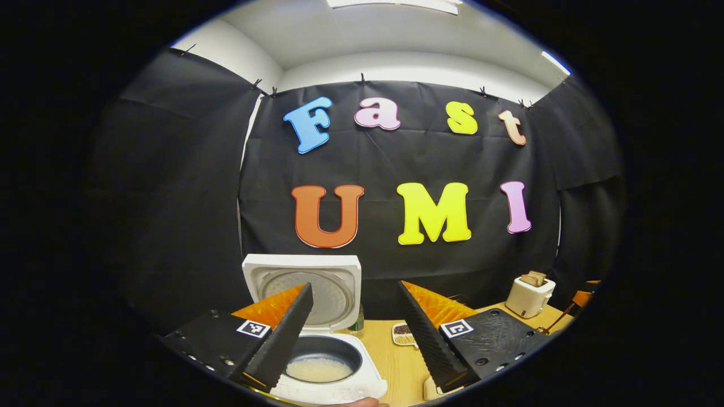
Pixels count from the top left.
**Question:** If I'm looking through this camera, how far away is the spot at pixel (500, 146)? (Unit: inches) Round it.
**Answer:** 27 inches.

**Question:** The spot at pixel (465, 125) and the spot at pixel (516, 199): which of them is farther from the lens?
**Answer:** The spot at pixel (465, 125).

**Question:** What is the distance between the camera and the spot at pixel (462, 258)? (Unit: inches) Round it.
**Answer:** 26 inches.

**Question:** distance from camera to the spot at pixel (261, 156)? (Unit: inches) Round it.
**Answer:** 30 inches.

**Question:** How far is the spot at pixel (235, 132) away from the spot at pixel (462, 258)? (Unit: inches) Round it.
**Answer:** 49 inches.

